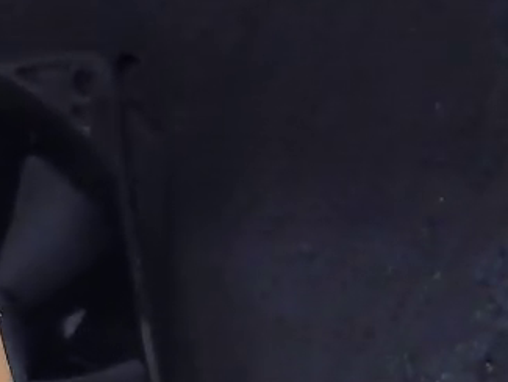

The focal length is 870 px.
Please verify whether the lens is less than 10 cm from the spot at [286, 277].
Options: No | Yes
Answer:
No
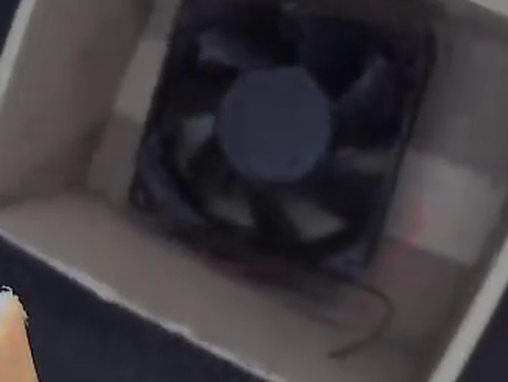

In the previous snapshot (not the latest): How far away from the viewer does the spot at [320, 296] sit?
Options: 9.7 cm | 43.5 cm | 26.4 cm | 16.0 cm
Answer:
16.0 cm
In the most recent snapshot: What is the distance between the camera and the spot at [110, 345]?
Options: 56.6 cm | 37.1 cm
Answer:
37.1 cm
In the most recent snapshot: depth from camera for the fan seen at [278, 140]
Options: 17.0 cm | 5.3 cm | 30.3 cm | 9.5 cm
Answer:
30.3 cm
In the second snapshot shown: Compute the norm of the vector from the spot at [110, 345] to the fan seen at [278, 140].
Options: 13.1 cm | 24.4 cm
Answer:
13.1 cm
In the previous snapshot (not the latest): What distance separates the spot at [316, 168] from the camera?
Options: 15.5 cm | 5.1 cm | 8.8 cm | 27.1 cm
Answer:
15.5 cm
